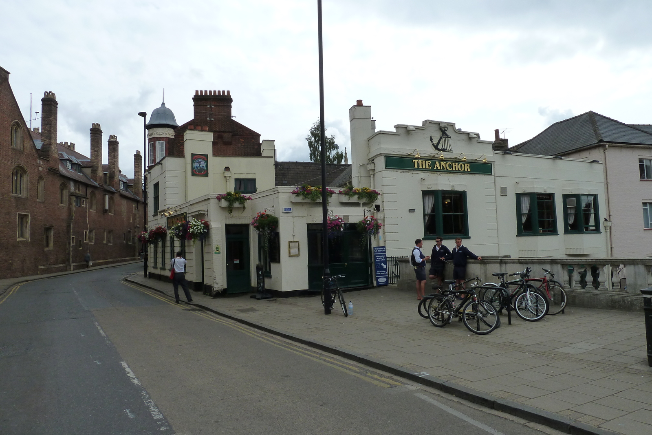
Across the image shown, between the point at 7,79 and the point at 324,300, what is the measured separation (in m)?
32.0

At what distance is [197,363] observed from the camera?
24.0ft

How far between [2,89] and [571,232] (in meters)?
37.1

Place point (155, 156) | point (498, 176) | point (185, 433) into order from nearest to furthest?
point (185, 433) → point (498, 176) → point (155, 156)

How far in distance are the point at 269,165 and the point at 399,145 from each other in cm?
1026

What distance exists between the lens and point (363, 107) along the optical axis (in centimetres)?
1922

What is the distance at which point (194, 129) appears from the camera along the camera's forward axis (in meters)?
26.2

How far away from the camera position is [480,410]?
16.5ft

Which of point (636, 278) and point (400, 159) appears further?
point (400, 159)

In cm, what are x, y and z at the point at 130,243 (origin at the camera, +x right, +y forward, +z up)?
(-2460, 5581, -328)

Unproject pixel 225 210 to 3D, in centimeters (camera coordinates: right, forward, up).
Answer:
(-391, 1728, 25)

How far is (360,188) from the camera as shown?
57.8ft

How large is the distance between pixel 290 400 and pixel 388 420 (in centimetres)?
128

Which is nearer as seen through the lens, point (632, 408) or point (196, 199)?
point (632, 408)

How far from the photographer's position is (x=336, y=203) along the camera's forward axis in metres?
16.7

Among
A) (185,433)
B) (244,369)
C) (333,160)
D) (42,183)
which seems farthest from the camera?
(333,160)

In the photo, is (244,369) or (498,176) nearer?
(244,369)

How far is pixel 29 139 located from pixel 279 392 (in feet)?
120

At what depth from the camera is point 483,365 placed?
658 cm

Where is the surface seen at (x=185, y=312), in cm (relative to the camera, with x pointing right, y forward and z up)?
(-432, 1364, -292)

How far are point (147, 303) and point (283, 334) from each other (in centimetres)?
850

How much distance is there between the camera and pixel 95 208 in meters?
45.4

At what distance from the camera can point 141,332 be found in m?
10.2
